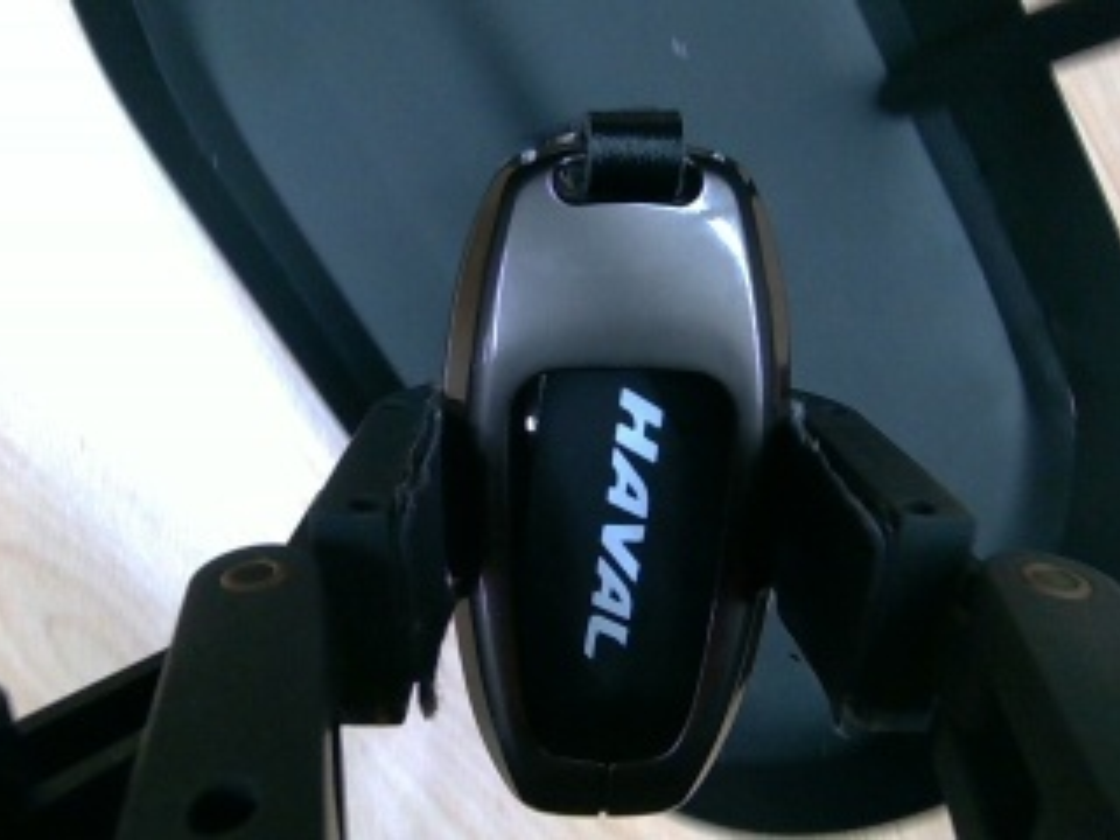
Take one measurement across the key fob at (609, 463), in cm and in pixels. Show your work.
Actual size: about 3.5 cm
Edges: (453, 463), (761, 463)
Size in the image = 761 - 453 = 308 px
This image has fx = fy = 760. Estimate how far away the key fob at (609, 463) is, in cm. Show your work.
Distance from the camera = focal length * actual size / size in the image = 760 * 3.5 / 308 = 8.6 cm
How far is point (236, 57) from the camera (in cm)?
16.4
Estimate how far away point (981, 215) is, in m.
0.187
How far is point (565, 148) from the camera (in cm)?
8.5
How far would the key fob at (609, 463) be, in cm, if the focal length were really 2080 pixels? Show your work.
Distance from the camera = focal length * actual size / size in the image = 2080 * 3.5 / 308 = 23.6 cm
